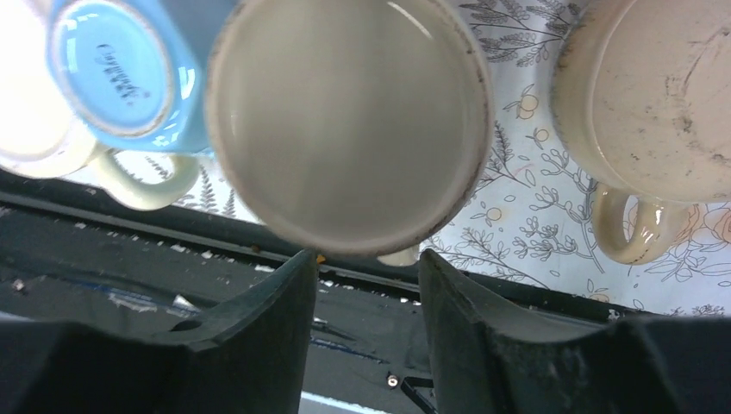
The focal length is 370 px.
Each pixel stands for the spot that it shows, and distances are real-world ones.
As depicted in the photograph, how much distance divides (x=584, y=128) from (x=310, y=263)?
0.120 meters

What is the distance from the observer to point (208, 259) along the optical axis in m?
0.294

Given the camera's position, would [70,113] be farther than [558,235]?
No

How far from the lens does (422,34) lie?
3.07 inches

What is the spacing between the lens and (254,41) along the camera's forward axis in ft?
0.281

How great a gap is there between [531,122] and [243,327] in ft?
0.644

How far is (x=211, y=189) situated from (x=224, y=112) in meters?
0.190

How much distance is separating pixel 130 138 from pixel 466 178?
0.407 ft

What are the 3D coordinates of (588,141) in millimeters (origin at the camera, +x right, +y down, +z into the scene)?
(88, -28, 149)

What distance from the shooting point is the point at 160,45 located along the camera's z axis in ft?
0.401

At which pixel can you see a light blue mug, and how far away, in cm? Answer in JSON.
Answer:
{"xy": [121, 74], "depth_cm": 13.1}

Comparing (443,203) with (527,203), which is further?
(527,203)

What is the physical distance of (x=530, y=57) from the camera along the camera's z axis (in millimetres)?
200

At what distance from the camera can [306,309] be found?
0.124 meters

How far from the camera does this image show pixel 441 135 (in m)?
0.086

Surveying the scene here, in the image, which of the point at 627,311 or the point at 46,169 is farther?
the point at 627,311

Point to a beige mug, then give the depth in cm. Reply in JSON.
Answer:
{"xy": [349, 121], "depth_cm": 8.9}

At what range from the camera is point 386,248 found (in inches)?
4.00

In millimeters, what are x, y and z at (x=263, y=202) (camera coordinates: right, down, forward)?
(-30, -3, 104)
